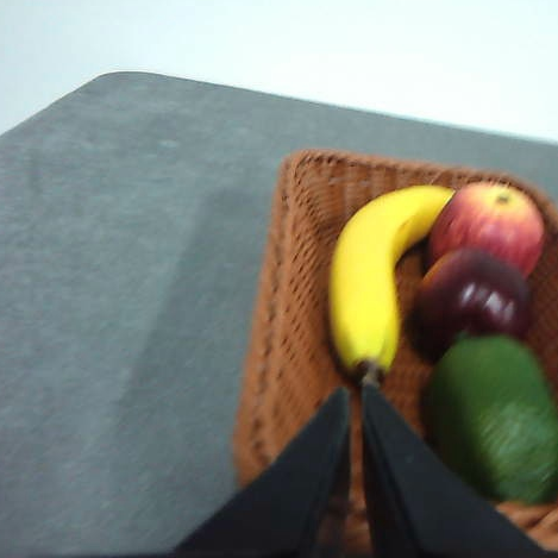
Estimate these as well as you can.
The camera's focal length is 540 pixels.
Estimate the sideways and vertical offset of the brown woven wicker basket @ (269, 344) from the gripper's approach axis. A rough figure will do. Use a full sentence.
The alignment correction needed for the brown woven wicker basket @ (269, 344) in the tool frame is 4 cm left and 3 cm down.
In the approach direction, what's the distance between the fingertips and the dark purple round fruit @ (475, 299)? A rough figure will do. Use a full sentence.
Counting only the direction the gripper points, the dark purple round fruit @ (475, 299) is ahead of the jaw tips by 15 cm.
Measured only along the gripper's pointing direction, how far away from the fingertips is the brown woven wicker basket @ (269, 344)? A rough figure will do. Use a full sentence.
In the gripper's forward direction, the gap from the tips to the brown woven wicker basket @ (269, 344) measures 9 cm.
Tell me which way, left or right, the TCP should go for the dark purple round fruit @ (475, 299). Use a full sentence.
To bring the tool in line with the dark purple round fruit @ (475, 299), nudge it right.
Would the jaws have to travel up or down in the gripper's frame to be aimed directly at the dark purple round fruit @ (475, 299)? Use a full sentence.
To aim directly at the dark purple round fruit @ (475, 299), the end effector must shift, in its own frame, down.
